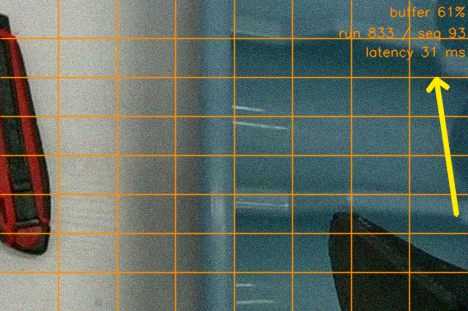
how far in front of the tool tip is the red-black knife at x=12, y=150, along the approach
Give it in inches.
5.6
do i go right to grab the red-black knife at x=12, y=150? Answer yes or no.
No
